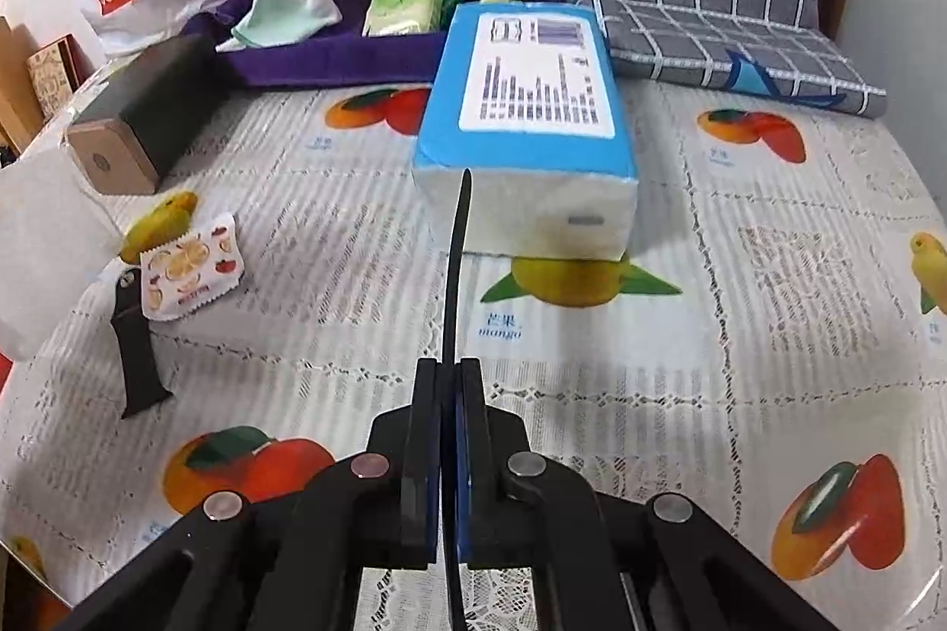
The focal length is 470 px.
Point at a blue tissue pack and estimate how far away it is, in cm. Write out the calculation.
Location: (525, 131)
Edges: (419, 131), (631, 131)
Apparent span = 631 - 419 = 212 px
Real span ≈ 8.8 cm
Depth = focal length × real span / apparent span = 470 × 8.8 / 212 = 19.5 cm
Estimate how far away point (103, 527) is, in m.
0.142
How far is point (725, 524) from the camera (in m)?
0.128
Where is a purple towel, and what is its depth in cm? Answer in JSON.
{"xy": [323, 54], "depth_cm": 30.6}
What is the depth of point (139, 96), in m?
0.253
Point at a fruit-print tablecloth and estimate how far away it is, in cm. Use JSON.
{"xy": [781, 268], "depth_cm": 19.2}
